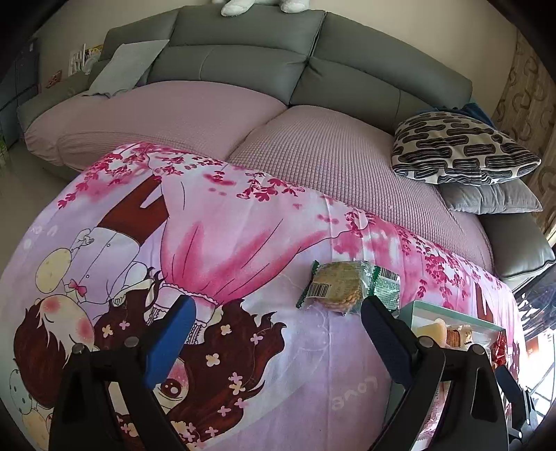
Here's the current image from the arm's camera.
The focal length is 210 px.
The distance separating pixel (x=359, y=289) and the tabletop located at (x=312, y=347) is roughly 7 centimeters.
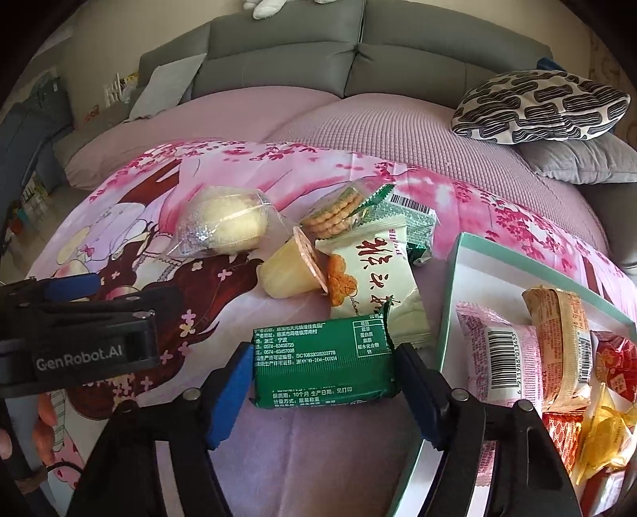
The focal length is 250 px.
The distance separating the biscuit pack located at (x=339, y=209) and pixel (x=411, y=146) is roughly 25 centimeters.
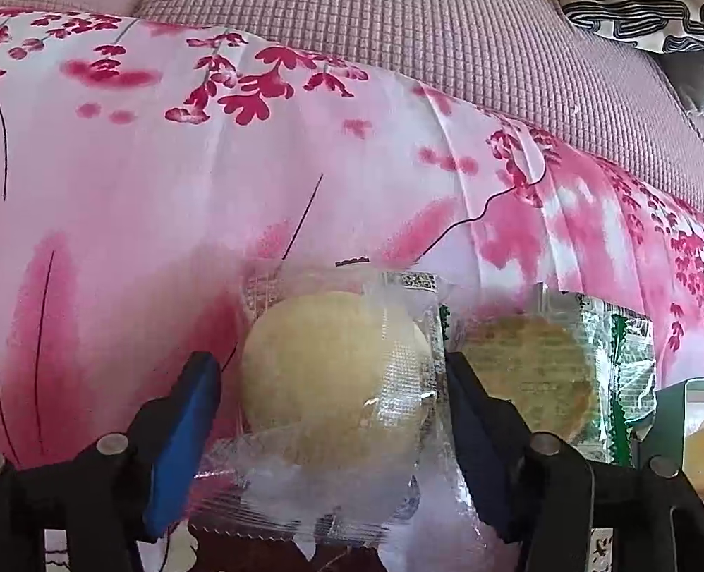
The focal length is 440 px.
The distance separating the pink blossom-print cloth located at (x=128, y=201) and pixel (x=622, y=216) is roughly 26 centimeters.
